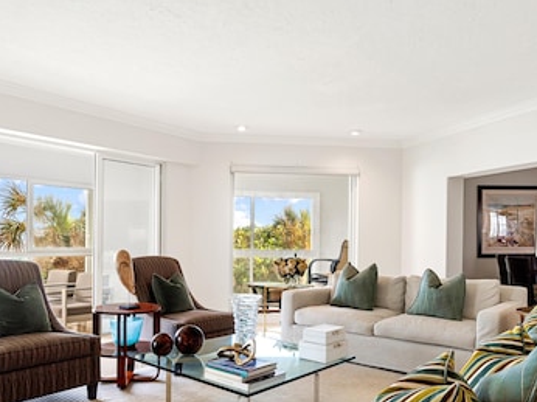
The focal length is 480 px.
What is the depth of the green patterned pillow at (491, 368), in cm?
151.8
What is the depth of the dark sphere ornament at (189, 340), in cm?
297.9
